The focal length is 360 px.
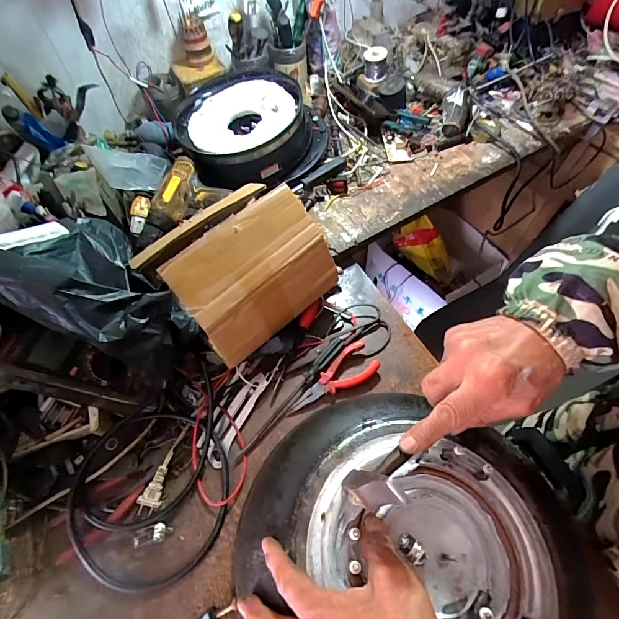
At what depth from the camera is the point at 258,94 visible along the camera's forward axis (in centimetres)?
68.8

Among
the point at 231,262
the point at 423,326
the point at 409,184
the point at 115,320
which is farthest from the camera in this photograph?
the point at 423,326

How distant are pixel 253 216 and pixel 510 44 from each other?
35.12 inches

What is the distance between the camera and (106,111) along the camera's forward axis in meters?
0.804

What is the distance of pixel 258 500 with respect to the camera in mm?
364

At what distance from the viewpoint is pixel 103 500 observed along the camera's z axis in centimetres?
43.8

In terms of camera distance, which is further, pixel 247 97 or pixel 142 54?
pixel 142 54

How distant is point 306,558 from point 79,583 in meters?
0.289

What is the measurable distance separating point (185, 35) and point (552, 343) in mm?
914

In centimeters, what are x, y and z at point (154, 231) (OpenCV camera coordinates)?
(-26.0, -13.1, 59.9)

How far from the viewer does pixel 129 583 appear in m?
0.395

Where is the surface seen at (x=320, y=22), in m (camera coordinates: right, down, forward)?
(0.025, -0.674, 0.837)

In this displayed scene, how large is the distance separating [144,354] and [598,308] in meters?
0.428

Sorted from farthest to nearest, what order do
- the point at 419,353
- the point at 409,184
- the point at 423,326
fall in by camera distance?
1. the point at 423,326
2. the point at 409,184
3. the point at 419,353

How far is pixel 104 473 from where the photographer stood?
0.451 metres

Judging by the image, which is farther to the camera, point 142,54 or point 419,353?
point 142,54

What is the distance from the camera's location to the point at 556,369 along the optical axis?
281 mm

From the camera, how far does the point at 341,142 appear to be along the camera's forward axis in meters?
0.738

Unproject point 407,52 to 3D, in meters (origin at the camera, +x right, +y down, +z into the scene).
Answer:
(0.245, -0.645, 0.895)

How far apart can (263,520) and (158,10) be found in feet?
2.996

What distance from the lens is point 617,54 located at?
0.882 meters

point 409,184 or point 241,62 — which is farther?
point 241,62

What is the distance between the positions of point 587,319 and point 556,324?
0.066 feet
